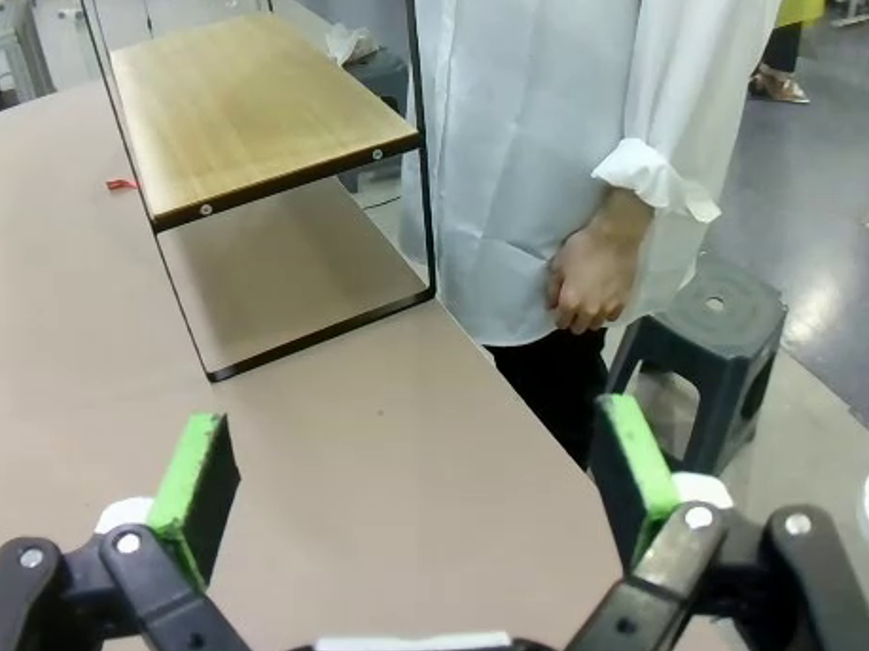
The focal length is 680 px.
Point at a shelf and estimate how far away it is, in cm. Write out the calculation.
Position in the image: (245, 105)
Edge pixels: (127, 144), (346, 72)
Apparent size = sqrt((346 - 127)^2 + (144 - 72)^2) = 231 px
True size ≈ 20.0 cm
Depth = focal length * true size / apparent size = 680 * 20.0 / 231 = 58.9 cm
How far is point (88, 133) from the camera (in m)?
0.942
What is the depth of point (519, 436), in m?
0.458
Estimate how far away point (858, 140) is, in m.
2.244
